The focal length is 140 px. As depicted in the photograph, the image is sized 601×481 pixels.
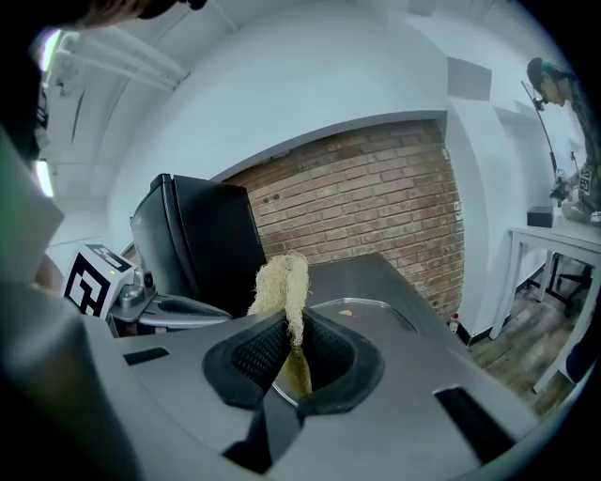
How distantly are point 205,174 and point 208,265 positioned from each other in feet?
2.301

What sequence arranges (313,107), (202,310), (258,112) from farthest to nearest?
(258,112) → (313,107) → (202,310)

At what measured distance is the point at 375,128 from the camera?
61.2cm

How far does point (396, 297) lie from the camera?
33.1 centimetres

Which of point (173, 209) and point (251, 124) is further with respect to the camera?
point (251, 124)

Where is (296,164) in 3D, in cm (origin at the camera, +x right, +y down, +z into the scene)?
(-1.3, -41.2, 75.5)

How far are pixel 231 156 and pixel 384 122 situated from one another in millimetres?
852

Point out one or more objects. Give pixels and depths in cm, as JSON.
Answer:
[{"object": "scrubber", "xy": [283, 287], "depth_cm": 11.6}, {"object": "lid", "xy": [370, 311], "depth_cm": 31.5}]

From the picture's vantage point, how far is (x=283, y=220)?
0.825m

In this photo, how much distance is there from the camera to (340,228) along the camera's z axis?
2.466 feet

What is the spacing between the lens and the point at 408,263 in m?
0.680

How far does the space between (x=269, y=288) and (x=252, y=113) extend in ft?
3.036

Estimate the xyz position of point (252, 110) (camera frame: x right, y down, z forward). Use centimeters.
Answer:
(-26.2, -71.6, 61.8)

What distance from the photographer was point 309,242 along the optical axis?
2.646ft

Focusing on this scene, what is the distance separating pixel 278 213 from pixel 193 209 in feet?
1.685

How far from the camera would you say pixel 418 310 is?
0.827 feet

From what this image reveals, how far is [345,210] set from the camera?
73.1 cm

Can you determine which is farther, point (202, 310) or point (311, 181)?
point (311, 181)
